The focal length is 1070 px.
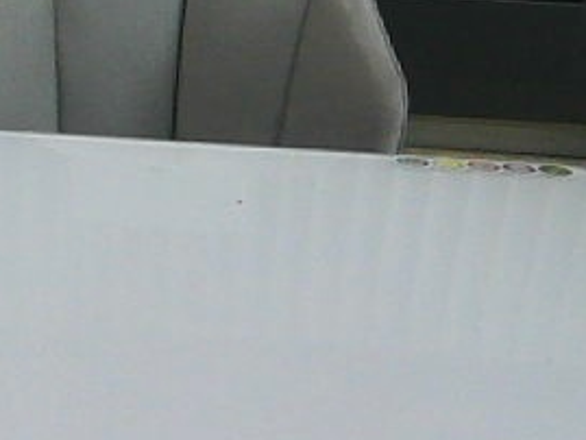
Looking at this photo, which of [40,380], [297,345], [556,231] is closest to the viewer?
[40,380]

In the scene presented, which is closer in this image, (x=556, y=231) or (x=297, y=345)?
(x=297, y=345)

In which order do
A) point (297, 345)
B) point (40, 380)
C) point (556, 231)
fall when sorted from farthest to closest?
point (556, 231), point (297, 345), point (40, 380)

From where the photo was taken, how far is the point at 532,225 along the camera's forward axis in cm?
77.1

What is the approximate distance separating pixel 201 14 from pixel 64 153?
0.38 metres

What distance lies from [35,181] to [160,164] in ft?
0.34

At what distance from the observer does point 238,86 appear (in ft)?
3.73

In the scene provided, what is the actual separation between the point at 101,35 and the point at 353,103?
0.28 meters

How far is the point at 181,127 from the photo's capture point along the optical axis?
1163 mm

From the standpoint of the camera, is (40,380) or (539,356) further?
(539,356)

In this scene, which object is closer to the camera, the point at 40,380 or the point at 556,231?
the point at 40,380

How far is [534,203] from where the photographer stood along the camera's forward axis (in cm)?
81.4

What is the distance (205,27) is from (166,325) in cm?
63.2

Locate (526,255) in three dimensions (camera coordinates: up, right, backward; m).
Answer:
(-0.024, 0.149, -0.719)

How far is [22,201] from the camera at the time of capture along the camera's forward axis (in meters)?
0.72

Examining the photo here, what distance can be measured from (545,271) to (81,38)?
615 mm

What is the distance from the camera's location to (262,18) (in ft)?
3.69

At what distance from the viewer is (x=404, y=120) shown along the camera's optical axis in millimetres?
1044

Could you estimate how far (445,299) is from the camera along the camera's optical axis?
2.114ft

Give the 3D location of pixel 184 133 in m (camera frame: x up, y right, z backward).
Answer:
(0.093, -0.118, -1.163)

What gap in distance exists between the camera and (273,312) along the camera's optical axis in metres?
0.60

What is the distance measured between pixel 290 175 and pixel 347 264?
0.16 meters

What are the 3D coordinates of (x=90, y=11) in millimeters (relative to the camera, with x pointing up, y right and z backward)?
(219, -213, -1128)
